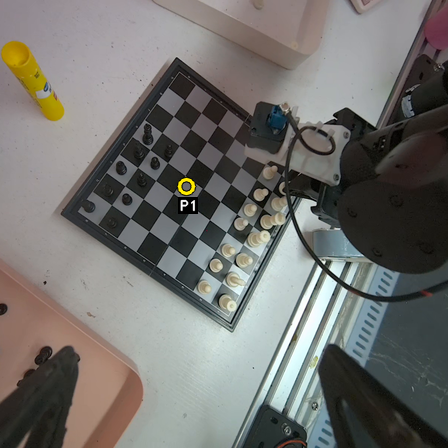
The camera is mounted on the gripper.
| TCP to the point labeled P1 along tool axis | 0.25m. |
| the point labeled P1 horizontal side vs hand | Left. |
